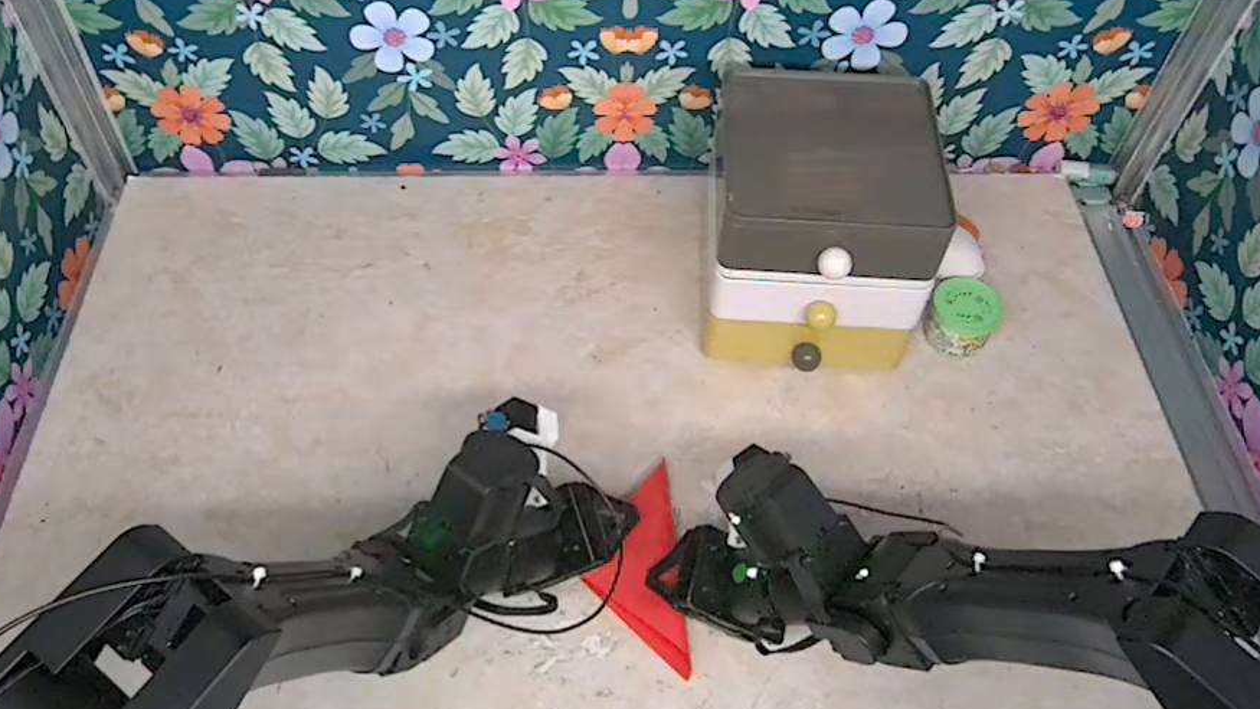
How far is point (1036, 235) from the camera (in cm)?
117.0
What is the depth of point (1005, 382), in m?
1.050
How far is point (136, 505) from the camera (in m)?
0.972
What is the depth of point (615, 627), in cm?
89.1
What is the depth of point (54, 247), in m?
1.147
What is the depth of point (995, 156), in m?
1.246
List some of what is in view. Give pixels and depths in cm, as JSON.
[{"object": "white orange object behind cabinet", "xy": [966, 254], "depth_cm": 110.4}, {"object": "green lidded jar", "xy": [964, 314], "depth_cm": 104.5}, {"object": "small three-drawer cabinet", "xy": [833, 209], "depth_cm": 91.8}]
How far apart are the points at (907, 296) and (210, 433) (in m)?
0.676
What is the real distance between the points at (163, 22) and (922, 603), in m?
0.912
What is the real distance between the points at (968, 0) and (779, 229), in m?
0.371
